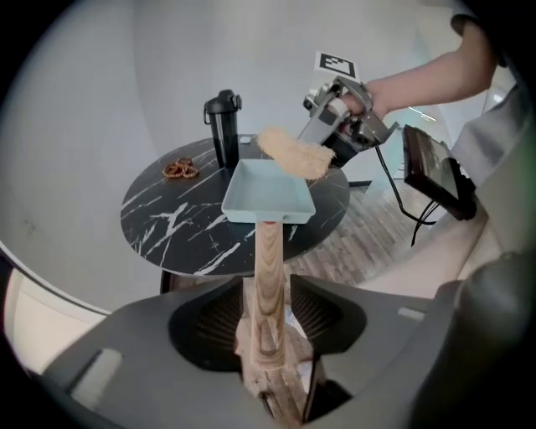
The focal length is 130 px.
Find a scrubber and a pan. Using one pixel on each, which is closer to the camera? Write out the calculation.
Scrubber: at (293, 153), depth ~ 13.0 cm
Pan: at (268, 188), depth ~ 30.2 cm
Depths: 13.0 < 30.2
Closer to the camera: scrubber
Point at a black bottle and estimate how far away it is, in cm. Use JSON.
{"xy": [224, 126], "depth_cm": 29.3}
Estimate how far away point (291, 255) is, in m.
0.195
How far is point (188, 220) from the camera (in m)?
0.234
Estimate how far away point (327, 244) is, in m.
0.938
